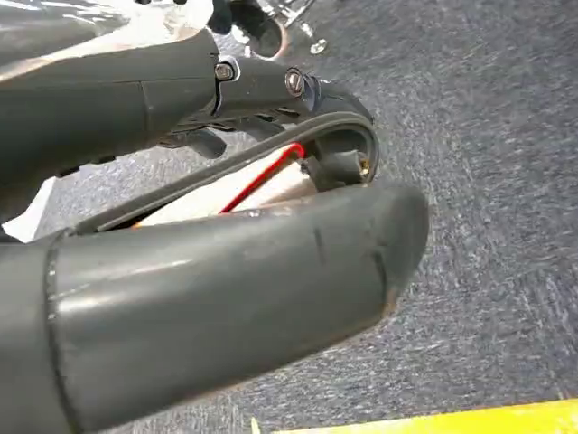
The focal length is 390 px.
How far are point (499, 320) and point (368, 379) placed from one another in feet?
0.755

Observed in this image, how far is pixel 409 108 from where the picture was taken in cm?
89.5

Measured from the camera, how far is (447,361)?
0.615m

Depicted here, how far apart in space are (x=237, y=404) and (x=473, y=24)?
39.06 inches

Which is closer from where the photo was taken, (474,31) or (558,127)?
(558,127)

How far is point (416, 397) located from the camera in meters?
0.612

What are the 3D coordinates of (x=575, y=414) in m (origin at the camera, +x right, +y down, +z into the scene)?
(0.371, 0.256, 0.513)

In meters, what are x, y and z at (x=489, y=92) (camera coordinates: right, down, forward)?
(0.411, -0.255, 0.809)

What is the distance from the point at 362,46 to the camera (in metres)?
1.083

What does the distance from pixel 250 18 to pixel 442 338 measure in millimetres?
1008

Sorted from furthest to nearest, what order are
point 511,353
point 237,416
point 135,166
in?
point 135,166
point 237,416
point 511,353

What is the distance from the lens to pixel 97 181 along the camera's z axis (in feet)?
5.409

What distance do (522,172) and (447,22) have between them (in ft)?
1.581

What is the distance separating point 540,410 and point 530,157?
0.413m

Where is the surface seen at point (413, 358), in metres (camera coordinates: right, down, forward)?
(0.203, 0.233, 0.643)

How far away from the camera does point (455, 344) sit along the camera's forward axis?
0.619 metres

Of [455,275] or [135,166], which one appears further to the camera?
[135,166]

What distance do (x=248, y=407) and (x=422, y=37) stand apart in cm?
94.9

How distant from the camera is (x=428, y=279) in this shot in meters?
0.691

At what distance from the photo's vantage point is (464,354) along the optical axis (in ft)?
1.992

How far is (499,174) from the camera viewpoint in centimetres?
71.6

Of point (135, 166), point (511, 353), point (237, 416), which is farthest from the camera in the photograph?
point (135, 166)
